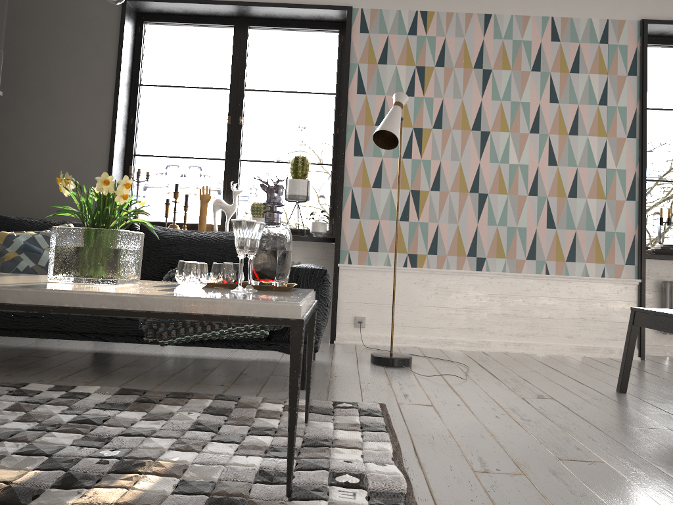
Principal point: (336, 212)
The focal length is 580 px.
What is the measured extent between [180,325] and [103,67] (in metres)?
2.79

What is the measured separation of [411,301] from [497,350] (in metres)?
0.73

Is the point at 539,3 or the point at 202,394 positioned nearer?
the point at 202,394

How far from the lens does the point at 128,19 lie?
466 cm

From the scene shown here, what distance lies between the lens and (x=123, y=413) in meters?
2.17

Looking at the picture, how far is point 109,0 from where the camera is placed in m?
2.00

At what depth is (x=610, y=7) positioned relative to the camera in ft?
15.1

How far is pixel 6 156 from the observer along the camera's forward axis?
4.56m

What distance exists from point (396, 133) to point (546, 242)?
1.74 meters

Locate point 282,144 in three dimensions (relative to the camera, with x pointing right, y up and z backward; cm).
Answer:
(-331, 418, -3592)

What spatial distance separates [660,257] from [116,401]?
156 inches

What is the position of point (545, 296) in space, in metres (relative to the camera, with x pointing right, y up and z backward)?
(1.58, -0.63, -4.41)

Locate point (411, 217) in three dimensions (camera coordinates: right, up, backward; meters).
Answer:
(0.57, -0.04, -4.48)

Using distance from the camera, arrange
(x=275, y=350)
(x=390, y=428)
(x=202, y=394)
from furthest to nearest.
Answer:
(x=275, y=350), (x=202, y=394), (x=390, y=428)

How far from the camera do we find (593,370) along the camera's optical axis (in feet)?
12.3

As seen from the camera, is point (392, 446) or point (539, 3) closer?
point (392, 446)

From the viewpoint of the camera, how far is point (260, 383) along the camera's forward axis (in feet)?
9.44

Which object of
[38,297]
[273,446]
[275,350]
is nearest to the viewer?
[38,297]

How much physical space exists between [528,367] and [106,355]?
261cm

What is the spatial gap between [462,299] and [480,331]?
272mm

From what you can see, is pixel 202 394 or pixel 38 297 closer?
pixel 38 297

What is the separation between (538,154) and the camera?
4.50 meters

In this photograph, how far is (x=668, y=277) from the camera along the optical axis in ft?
15.4
